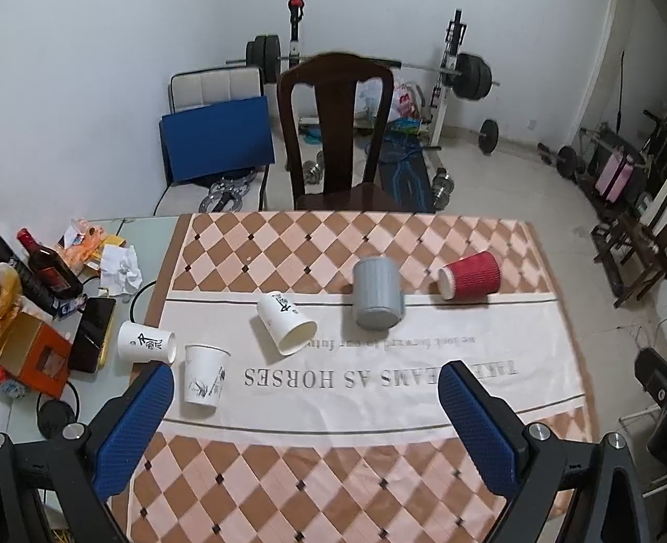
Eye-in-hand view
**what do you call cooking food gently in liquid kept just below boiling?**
simmering

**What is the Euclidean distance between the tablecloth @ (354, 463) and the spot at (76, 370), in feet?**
1.7

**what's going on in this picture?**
two robot gripper arms reach over a table with a diamond-patterned cover and several cups on it, with a wooden chair and weightlifting gear behind.

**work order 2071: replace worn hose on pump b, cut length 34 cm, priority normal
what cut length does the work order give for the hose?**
34 cm

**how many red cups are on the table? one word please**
one

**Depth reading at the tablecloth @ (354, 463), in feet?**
1.4

